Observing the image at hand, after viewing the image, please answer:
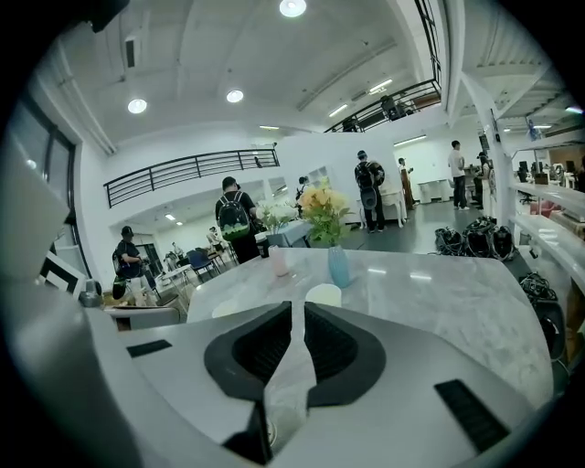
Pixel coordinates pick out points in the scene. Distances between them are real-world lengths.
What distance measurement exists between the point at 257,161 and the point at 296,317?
5.41 m

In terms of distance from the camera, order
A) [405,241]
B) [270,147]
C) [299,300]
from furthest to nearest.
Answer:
[270,147], [405,241], [299,300]

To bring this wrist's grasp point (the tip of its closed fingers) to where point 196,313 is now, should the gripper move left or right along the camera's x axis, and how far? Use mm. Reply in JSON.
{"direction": "left", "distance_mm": 371}

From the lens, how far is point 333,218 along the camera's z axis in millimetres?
357

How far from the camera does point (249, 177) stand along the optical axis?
4466 mm

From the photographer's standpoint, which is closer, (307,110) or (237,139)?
(237,139)

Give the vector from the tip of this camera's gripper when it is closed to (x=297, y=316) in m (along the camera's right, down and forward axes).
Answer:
(0.011, 0.147, 0.207)

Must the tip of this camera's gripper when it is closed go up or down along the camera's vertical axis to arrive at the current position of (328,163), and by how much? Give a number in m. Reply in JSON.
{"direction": "up", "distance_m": 2.112}

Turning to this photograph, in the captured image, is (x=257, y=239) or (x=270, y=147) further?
(x=270, y=147)

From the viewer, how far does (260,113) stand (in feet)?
14.20

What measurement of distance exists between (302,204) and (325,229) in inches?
3.75

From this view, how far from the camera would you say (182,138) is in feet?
10.27

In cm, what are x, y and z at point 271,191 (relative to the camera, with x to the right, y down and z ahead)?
(-89.2, -166.7, 496.5)

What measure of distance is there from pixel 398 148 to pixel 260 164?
16.152 ft

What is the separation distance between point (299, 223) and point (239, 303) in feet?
4.97

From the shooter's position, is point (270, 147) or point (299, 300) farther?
point (270, 147)

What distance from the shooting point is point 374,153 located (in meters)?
2.79

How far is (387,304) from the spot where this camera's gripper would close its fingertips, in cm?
27.3

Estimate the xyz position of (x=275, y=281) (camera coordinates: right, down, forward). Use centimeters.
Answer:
(-8.0, 18.1, 52.6)

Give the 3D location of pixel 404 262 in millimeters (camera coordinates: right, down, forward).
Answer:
(342, 84, 365)

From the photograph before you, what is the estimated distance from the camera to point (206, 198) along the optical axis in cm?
412.0

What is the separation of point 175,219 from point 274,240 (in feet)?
15.70

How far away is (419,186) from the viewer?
3.46 m

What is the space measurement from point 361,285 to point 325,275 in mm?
138

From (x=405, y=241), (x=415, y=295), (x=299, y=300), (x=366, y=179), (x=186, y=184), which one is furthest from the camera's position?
(x=186, y=184)

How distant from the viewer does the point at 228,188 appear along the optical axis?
1516mm

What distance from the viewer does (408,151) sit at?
3349 millimetres
